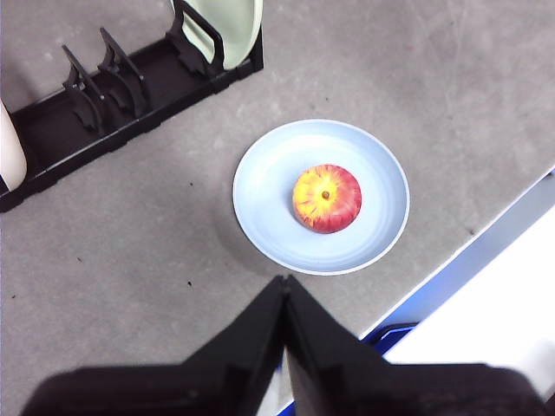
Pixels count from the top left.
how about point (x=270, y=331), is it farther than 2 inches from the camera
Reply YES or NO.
YES.
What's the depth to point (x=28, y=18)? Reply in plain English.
The depth is 23.2 inches.
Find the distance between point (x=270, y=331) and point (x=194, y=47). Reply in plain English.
I get 20.3 inches.
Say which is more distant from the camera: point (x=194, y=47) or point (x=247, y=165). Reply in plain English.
Point (x=194, y=47) is farther.
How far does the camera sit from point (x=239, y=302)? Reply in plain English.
Estimated at 16.2 inches.
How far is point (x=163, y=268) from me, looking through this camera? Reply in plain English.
Approximately 16.7 inches.
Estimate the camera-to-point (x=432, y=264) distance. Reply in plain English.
Roughly 16.8 inches.
